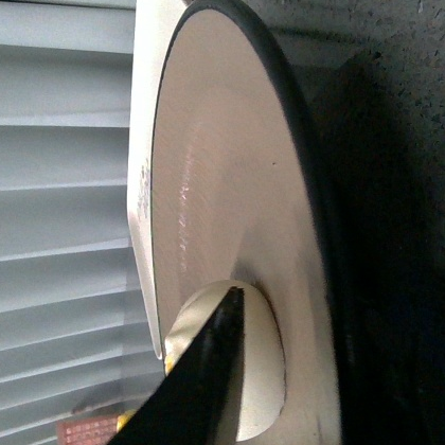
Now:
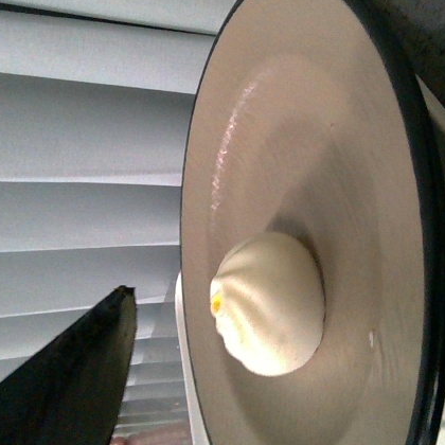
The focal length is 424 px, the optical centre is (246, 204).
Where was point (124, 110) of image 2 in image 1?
[71, 68]
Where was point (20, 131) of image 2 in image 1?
[3, 86]
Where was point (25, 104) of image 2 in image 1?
[5, 67]
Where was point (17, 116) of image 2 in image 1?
[0, 75]
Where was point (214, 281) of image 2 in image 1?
moved
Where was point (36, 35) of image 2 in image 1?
[8, 13]
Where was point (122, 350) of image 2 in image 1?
on the gripper
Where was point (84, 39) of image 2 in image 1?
[37, 14]
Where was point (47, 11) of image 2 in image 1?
out of view
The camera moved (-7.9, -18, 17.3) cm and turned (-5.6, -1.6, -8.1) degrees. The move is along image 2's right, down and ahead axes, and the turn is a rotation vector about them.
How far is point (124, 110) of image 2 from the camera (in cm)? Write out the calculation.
Same point in image 1: (71, 68)
Lens distortion: small
Corrected for the turn = (71, 68) rotated by (5.6, 1.6, 8.1) degrees = (102, -1)
Parallax in y = -1 − 110 = -111 px
Pixels from centre = -1 − 204 = -205 px
Depth = (focal length × move down − pixels from centre × move ahead) / parallax = (424 × (-18) − (-205) × 17.3) / (-111) = (-7632 − (-3546.5)) / (-111) = -4085.5 / (-111) = 36.8 cm
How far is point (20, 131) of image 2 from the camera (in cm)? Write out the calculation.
Same point in image 1: (3, 86)
Lens distortion: small
Corrected for the turn = (3, 86) rotated by (5.6, 1.6, 8.1) degrees = (32, 9)
Parallax in y = 9 − 131 = -122 px
Pixels from centre = 9 − 204 = -195 px
Depth = (focal length × move down − pixels from centre × move ahead) / parallax = (424 × (-18) − (-195) × 17.3) / (-122) = (-7632 − (-3373.5)) / (-122) = -4258.5 / (-122) = 34.9 cm
